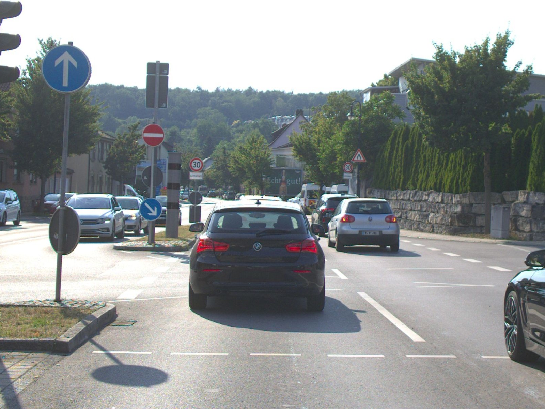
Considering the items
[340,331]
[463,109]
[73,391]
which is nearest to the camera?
[73,391]

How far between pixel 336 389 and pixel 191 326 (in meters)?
4.78

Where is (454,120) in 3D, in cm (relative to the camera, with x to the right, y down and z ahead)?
(677, -308, 4334)

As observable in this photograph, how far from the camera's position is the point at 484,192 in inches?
1840

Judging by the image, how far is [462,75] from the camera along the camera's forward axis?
4343cm

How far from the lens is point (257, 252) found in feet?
46.3

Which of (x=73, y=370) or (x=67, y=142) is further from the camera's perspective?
(x=67, y=142)

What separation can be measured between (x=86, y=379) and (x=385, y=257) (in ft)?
63.6

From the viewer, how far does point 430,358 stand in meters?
10.9

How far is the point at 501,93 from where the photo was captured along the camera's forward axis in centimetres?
4296

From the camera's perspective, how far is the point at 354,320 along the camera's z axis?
1416cm

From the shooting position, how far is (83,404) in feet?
27.2

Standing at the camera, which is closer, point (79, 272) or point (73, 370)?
point (73, 370)

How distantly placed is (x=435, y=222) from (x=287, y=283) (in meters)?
37.8

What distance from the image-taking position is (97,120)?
74.7 metres

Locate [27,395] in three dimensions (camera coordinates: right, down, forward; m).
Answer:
(-1.80, 1.39, 8.55)

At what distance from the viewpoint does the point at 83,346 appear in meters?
11.1

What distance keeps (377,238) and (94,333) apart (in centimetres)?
1996

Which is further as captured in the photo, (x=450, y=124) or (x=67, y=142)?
(x=67, y=142)

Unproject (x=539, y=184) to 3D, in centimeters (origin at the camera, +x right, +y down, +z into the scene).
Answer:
(972, -72, 4250)

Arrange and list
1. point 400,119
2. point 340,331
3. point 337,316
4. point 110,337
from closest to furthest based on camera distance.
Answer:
1. point 110,337
2. point 340,331
3. point 337,316
4. point 400,119

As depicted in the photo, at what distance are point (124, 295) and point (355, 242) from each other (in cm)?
1509

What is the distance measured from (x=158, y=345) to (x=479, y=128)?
33.4 m
